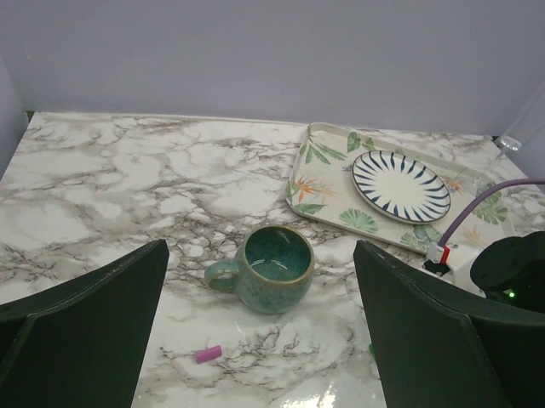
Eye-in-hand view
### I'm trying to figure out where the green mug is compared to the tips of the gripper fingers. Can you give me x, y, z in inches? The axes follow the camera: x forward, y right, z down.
(12.9, 0.7, 1.8)

